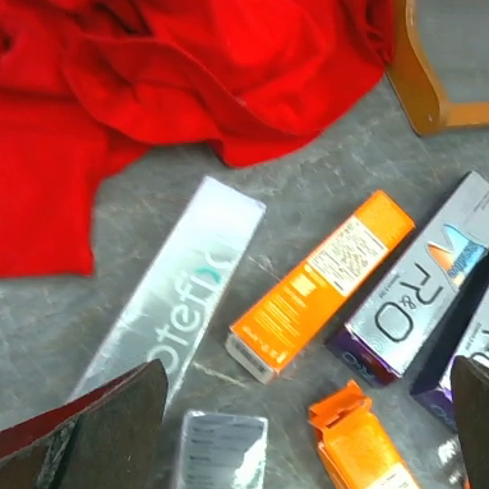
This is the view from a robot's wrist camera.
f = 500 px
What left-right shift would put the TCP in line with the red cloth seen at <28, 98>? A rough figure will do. left by 164 mm
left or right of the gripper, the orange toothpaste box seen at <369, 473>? right
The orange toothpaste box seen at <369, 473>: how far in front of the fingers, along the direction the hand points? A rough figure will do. 30 mm
